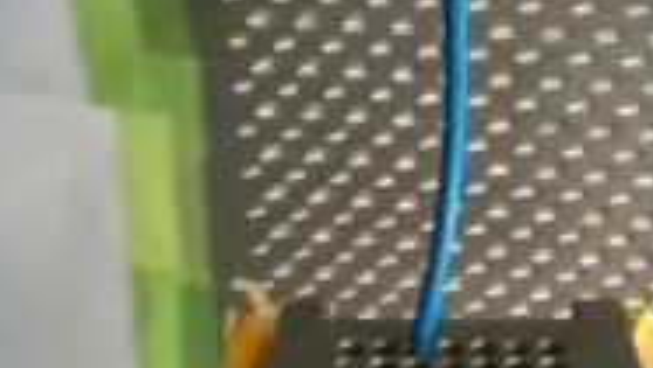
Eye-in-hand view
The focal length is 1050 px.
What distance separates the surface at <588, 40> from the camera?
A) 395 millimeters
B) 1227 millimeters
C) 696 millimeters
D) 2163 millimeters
A) 395 millimeters
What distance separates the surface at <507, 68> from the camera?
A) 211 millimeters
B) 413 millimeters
B) 413 millimeters
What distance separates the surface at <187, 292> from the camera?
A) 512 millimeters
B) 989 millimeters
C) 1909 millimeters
A) 512 millimeters
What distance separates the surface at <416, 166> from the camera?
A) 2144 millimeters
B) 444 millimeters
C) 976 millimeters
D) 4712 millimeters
B) 444 millimeters
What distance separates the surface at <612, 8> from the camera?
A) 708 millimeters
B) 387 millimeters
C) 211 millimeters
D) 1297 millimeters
B) 387 millimeters
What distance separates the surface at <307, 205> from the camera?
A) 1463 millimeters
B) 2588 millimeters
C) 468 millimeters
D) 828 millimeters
C) 468 millimeters
